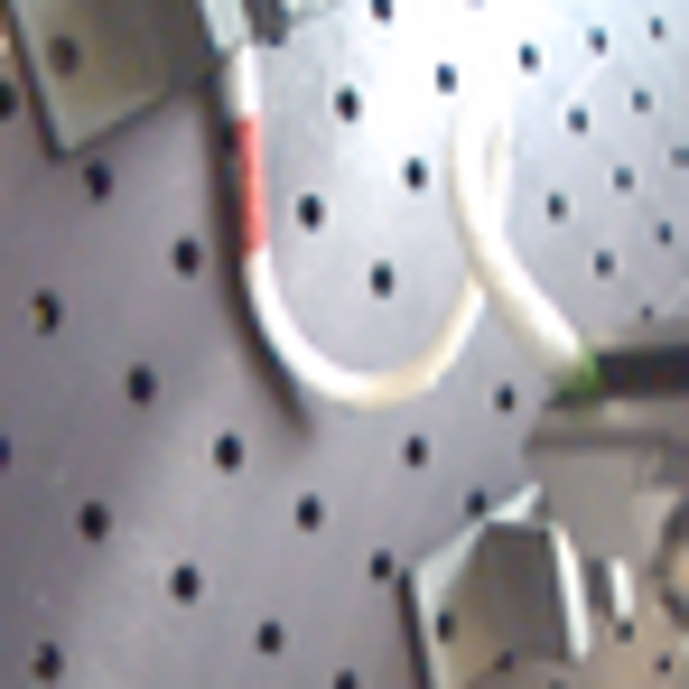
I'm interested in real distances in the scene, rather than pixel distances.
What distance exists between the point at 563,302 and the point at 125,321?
138mm

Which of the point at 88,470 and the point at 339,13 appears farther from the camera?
the point at 339,13

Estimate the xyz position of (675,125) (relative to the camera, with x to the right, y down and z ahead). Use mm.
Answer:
(114, -58, 325)

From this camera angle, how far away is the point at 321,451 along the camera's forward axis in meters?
0.24

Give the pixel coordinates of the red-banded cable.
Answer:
(256, 162)

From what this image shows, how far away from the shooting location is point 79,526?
0.21 meters

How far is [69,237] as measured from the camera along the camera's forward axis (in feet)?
0.66

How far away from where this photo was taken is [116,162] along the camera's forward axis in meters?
0.21

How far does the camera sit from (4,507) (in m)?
0.19

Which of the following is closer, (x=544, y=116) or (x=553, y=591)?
(x=553, y=591)

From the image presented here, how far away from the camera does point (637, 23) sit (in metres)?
0.32

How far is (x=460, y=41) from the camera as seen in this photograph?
0.877 feet

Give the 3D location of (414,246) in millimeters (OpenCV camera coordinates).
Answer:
(18, -19, 255)

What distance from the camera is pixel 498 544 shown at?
0.851 ft

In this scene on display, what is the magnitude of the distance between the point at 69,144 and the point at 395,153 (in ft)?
0.30

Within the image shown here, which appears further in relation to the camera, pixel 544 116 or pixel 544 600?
pixel 544 116

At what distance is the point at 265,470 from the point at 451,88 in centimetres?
9.9

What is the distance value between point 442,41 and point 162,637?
14.0cm
